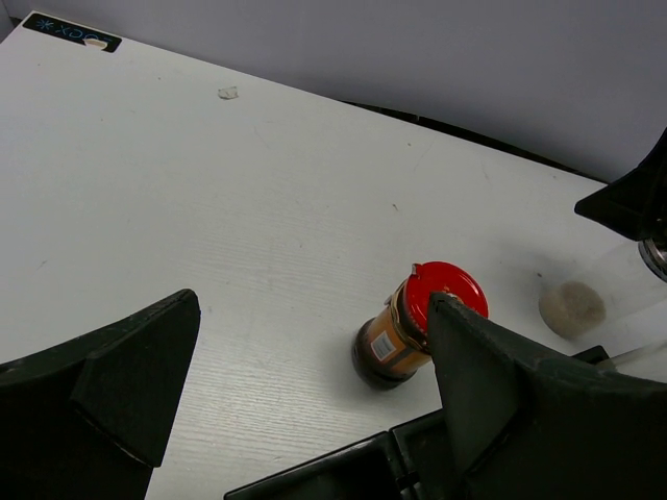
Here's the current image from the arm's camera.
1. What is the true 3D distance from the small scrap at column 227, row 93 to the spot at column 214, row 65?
5.9 cm
